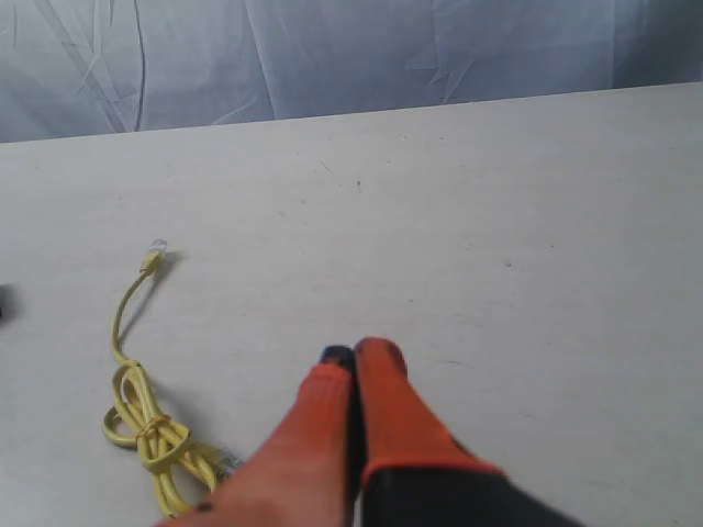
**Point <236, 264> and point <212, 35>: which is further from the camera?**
Point <212, 35>.

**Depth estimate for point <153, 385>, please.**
14.0 inches.

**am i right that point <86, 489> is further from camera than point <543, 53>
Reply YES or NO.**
NO.

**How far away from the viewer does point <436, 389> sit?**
12.7 inches.

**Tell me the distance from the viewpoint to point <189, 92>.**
32.1 inches.

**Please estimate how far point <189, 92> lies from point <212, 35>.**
3.9 inches.

